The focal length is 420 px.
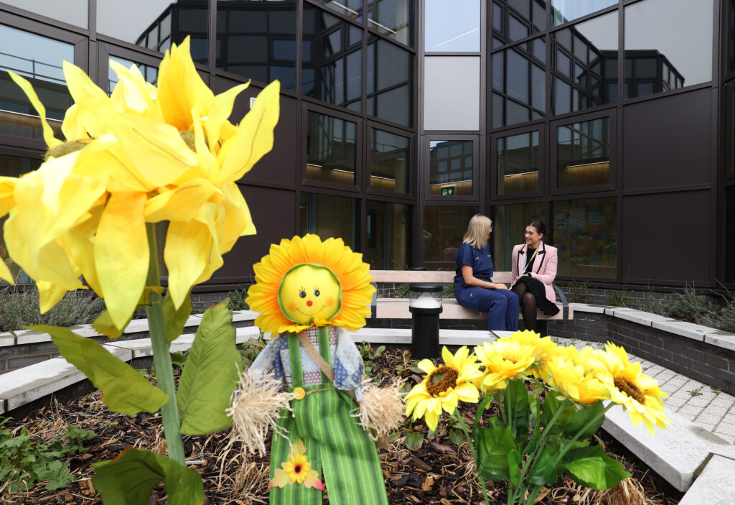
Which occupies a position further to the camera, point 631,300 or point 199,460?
point 631,300

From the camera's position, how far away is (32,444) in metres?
1.55

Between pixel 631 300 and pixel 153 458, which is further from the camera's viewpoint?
pixel 631 300

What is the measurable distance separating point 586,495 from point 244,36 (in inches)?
273

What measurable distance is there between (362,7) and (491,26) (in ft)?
8.99

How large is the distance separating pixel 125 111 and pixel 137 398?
1.35 ft

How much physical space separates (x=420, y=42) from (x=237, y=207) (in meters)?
9.24

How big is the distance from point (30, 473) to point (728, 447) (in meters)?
2.40

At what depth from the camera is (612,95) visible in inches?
284

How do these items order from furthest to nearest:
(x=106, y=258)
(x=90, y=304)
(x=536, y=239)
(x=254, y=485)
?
1. (x=536, y=239)
2. (x=90, y=304)
3. (x=254, y=485)
4. (x=106, y=258)

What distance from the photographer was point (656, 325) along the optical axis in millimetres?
4855

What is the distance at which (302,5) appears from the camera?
689 cm

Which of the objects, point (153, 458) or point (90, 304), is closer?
point (153, 458)

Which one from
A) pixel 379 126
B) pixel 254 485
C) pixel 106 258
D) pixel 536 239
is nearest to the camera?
pixel 106 258

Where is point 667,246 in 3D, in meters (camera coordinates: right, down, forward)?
(4.67, -0.09, 6.50)

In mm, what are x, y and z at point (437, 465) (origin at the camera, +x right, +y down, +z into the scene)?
(264, 805, 1573)

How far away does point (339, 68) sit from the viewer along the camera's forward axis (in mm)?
7527

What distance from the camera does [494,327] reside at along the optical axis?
455 cm

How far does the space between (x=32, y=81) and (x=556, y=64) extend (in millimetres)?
8135

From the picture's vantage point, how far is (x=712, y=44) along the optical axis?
6211 millimetres

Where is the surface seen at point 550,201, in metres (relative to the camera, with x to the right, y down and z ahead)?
(3.43, -0.96, 7.83)

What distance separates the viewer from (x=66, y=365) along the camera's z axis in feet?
7.13

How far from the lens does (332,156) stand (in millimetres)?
7391
